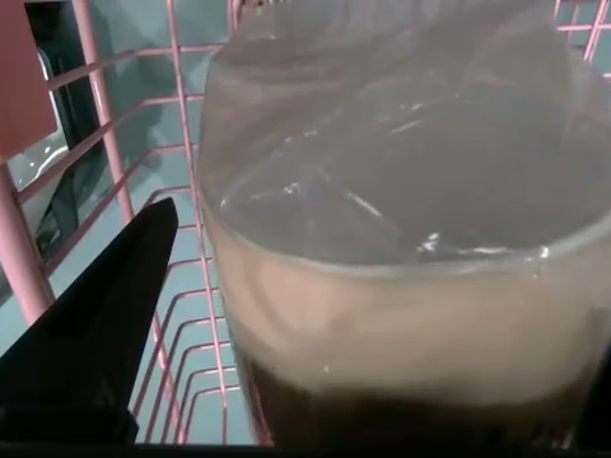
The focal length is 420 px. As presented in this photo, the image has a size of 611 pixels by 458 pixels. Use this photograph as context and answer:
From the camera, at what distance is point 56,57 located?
560mm

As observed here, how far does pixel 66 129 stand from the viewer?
0.592 meters

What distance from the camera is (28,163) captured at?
0.603 metres

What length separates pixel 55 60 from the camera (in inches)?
21.94

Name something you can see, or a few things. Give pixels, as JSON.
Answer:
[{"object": "tissue pack", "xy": [418, 191]}]

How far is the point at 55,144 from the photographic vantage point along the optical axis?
1.947ft

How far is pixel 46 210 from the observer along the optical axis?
666mm
